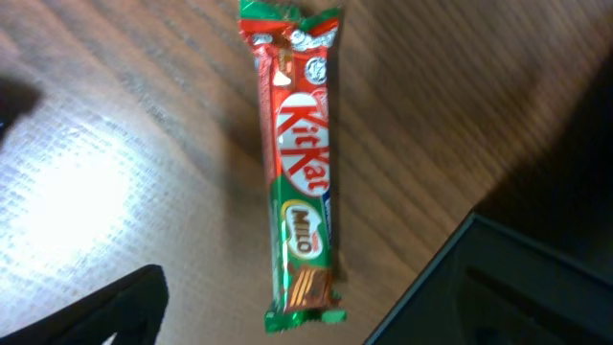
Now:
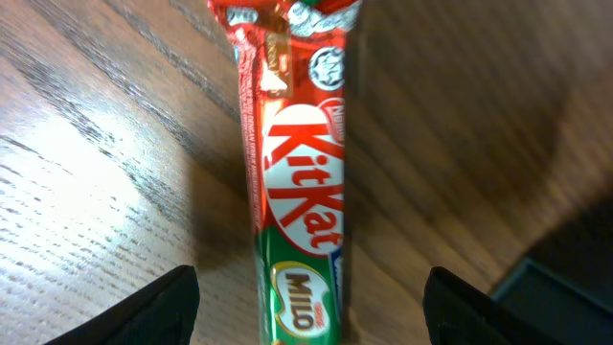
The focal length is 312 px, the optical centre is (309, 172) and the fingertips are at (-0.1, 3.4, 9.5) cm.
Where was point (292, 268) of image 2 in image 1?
[296, 206]
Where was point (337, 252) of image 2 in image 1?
[326, 194]
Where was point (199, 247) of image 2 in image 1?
[227, 198]
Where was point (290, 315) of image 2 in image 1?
[295, 241]
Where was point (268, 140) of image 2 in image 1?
[279, 117]
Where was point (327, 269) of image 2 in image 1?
[319, 207]
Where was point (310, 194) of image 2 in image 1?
[307, 152]
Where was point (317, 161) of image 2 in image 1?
[311, 130]
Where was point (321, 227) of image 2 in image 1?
[315, 176]
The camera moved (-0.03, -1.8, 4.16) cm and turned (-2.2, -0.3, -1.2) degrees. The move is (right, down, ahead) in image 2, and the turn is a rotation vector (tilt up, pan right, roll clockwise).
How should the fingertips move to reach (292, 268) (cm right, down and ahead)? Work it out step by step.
In image 1: (296, 206)
Lens distortion: small
Without the rotation = (296, 206) rotated by (2.2, 0.3, 1.2) degrees = (297, 194)
Disparity in y = 194 - 268 = -74 px
Pixels from centre = 194 - 172 = 22 px
Depth = (focal length · move down - pixels from centre · move ahead) / disparity = (312 · (-1.8) - 22 · 4.16) / (-74) = (-561.6 - 91.52) / (-74) = -653.12 / (-74) = 8.8 cm
Right of the camera = (x - centre x) · depth / focal length = (292 - 309) · 8.8 / 312 = -0.5 cm
Down from the camera = (y - centre y) · depth / focal length = (268 - 172) · 8.8 / 312 = 2.7 cm
From the fingertips = (right, down, depth) - fingertips = (-0.5, 2.7, 8.8) - (-0.1, 3.4, 9.5) = (-0.4, -0.7, -0.7) cm
Between the fingers? yes
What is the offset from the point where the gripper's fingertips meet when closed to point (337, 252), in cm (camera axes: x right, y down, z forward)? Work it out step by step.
In image 1: (326, 194)
Lens distortion: small
Without the rotation = (326, 194) rotated by (2.2, 0.3, 1.2) degrees = (327, 182)
Disparity in y = 182 - 252 = -70 px
Pixels from centre = 182 - 172 = 10 px
Depth = (focal length · move down - pixels from centre · move ahead) / disparity = (312 · (-1.8) - 10 · 4.16) / (-70) = (-561.6 - 41.6) / (-70) = -603.2 / (-70) = 8.6 cm
Right of the camera = (x - centre x) · depth / focal length = (337 - 309) · 8.6 / 312 = 0.8 cm
Down from the camera = (y - centre y) · depth / focal length = (252 - 172) · 8.6 / 312 = 2.2 cm
From the fingertips = (right, down, depth) - fingertips = (0.8, 2.2, 8.6) - (-0.1, 3.4, 9.5) = (0.9, -1.2, -0.9) cm
Between the fingers? maybe
